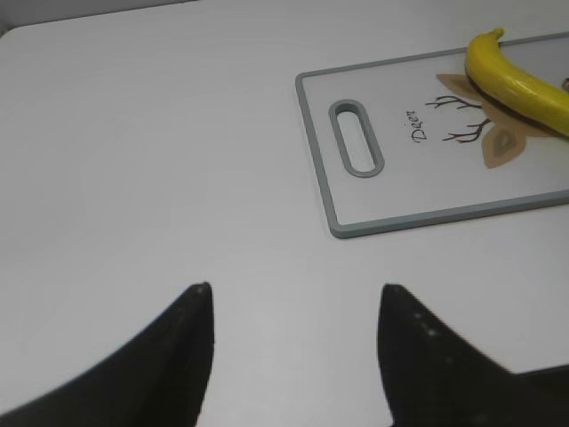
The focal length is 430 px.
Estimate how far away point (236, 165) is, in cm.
44.9
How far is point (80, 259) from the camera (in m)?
0.396
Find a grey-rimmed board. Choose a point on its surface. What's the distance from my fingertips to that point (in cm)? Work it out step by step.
Where the fingertips would meet: pixel (295, 318), depth: about 12.0 cm
Grey-rimmed board: pixel (431, 180), depth: about 41.1 cm
Ahead = object depth - fingertip depth = 41.1 - 12.0 = 29.1 cm
Right of the fingertips: about 13.4 cm
Down from the fingertips: about -5.2 cm
Straight-line distance = sqrt(ahead^2 + right^2 + down^2) = sqrt(29.1^2 + 13.4^2 + (-5.2)^2) = 32.5 cm
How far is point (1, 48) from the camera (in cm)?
60.3
